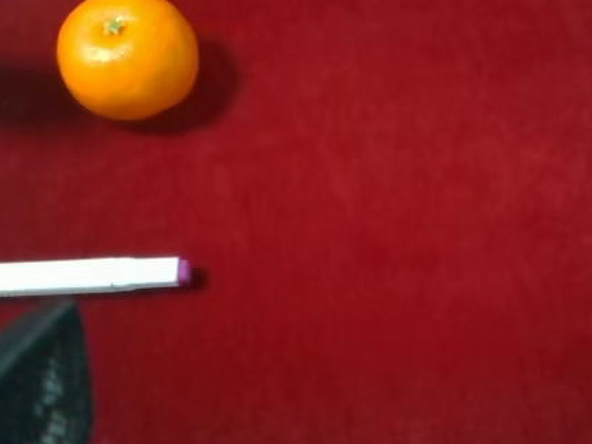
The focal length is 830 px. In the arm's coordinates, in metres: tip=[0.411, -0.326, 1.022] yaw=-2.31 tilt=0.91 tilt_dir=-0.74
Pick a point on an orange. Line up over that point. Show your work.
Orange: pixel (127, 57)
Where the gripper would land: below the picture
Offset right in the picture ~ -0.134 m
Offset up in the picture ~ 0.224 m
Picture right, in the arm's axes = (cos(yaw), sin(yaw)) = (cos(-2.31), sin(-2.31)) = (-0.674, -0.739)
Picture up, in the arm's axes = (-sin(yaw), cos(yaw)) = (0.739, -0.674)
Move = offset right * picture right + offset up * picture up = -0.134 * (-0.674, -0.739) + 0.224 * (0.739, -0.674) = (0.256, -0.052) m
Target = tip + move = (0.411, -0.326) + (0.256, -0.052) = (0.667, -0.378) m
Distance to move = sqrt(0.256**2 + (-0.052)**2) = 0.261 m
Lined up before moving (within 0.02 m)? 0.261 >= 0.02, so no
